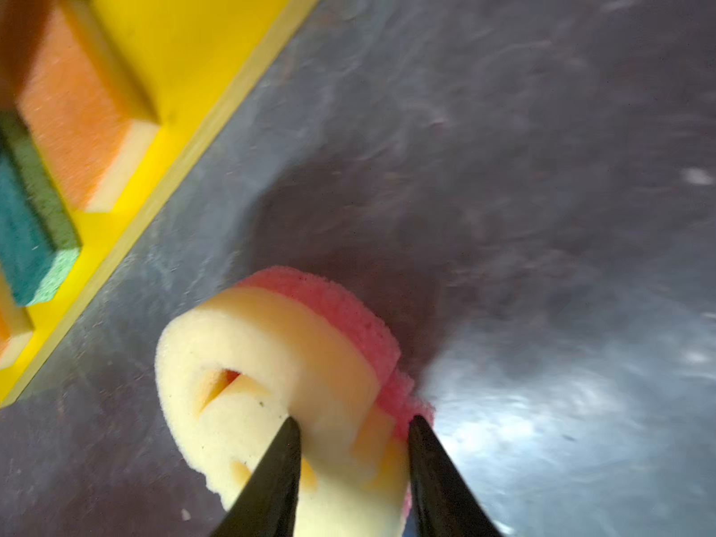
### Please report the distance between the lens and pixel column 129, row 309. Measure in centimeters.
21.2 centimeters.

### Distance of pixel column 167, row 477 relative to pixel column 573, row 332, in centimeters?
27.6 centimeters.

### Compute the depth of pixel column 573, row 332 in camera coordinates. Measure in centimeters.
11.1 centimeters.

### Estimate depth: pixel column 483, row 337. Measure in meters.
0.123 meters.

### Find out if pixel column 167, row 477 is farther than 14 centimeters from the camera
Yes.

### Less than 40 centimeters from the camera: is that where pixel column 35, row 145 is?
Yes.

